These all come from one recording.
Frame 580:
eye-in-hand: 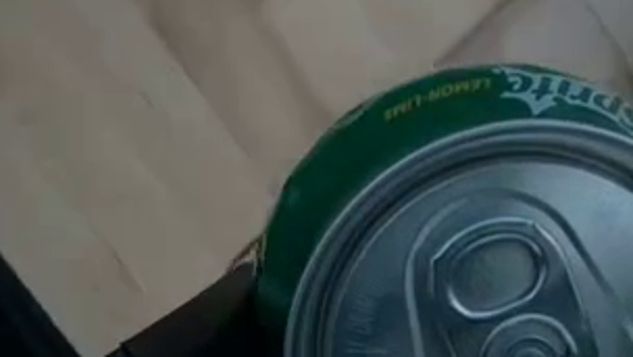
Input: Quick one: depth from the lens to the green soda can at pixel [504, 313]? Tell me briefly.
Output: Estimated at 76 mm.
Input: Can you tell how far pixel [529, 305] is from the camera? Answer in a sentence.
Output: That's 76 mm.
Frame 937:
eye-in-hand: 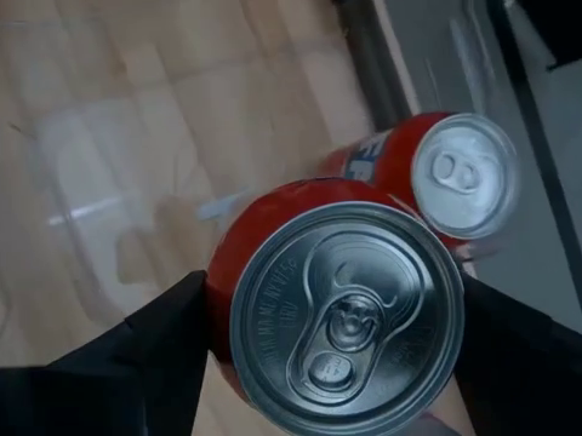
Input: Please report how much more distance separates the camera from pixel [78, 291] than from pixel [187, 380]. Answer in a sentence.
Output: My estimate is 169 mm.
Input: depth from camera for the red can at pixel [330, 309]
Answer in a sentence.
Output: Its depth is about 82 mm.
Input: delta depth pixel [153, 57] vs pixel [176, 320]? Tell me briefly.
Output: 186 mm farther.
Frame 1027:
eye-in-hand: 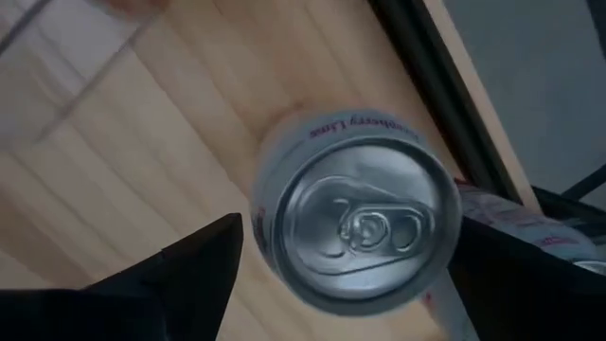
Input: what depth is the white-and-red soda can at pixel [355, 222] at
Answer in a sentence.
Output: The white-and-red soda can at pixel [355, 222] sits about 84 mm away.
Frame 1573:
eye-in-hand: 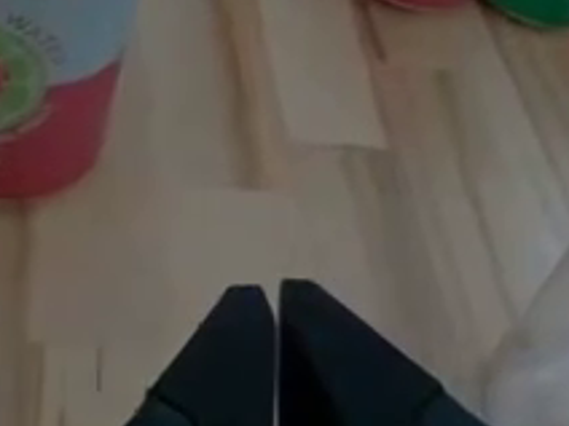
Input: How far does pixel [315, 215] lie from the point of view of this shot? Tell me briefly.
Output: Estimated at 311 mm.
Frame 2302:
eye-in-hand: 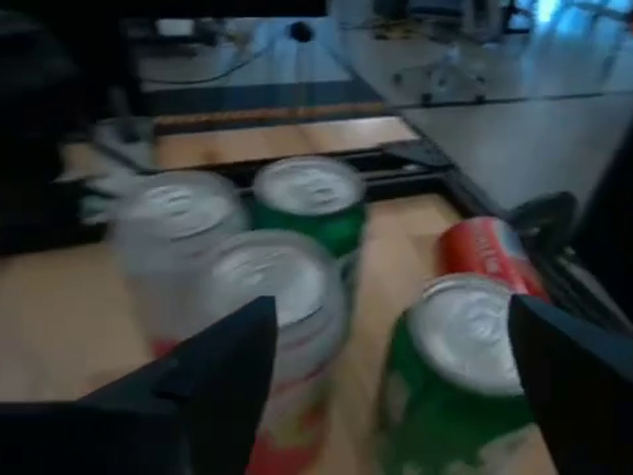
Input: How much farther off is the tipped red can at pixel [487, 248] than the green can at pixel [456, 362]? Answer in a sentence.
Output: It's 134 mm farther away.
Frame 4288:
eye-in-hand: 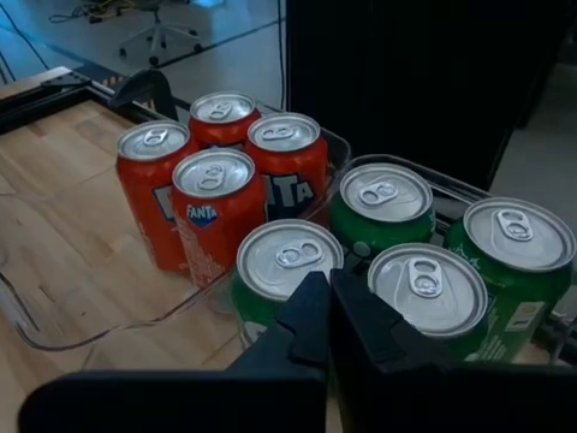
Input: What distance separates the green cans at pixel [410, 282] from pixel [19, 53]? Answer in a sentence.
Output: They're about 3872 mm apart.
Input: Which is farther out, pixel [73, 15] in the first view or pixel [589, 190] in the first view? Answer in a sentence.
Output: That's pixel [73, 15] in the first view.
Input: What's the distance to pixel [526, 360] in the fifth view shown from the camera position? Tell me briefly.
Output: Depth: 90 mm.
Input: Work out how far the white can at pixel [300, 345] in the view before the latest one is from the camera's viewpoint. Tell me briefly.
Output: Approximately 165 mm.
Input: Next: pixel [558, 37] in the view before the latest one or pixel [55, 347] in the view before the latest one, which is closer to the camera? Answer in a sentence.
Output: Pixel [55, 347] in the view before the latest one is the nearer one.
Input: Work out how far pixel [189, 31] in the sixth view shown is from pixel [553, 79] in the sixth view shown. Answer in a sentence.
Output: I get 2647 mm.
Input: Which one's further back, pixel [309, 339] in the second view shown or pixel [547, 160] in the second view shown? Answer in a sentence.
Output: Pixel [547, 160] in the second view shown, it's more distant.
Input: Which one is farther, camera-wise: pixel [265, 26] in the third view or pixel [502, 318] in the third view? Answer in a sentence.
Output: Pixel [265, 26] in the third view is deeper.
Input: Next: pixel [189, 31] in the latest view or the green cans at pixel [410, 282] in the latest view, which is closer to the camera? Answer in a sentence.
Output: The green cans at pixel [410, 282] in the latest view is the nearer one.
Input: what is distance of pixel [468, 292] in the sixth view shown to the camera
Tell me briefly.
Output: Looks like 186 mm.
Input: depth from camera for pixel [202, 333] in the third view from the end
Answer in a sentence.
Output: The camera is 89 mm from pixel [202, 333] in the third view from the end.
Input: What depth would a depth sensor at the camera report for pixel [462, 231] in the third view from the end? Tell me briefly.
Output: Estimated at 329 mm.
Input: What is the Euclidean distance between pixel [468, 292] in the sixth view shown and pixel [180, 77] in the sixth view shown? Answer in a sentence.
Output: I'd say 2827 mm.
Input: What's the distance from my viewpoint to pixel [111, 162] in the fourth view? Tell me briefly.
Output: Approximately 297 mm.
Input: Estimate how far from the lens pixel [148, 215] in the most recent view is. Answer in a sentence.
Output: I'd estimate 301 mm.
